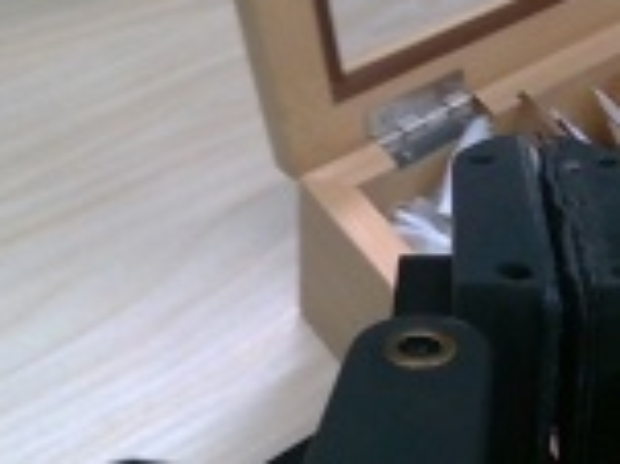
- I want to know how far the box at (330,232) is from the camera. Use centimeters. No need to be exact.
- 27 cm
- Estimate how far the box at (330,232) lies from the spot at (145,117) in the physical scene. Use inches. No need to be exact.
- 6 in
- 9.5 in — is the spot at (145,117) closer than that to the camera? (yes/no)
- no
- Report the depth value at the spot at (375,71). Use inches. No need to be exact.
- 11 in
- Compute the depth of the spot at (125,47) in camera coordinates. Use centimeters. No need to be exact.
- 41 cm
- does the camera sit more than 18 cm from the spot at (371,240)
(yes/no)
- yes
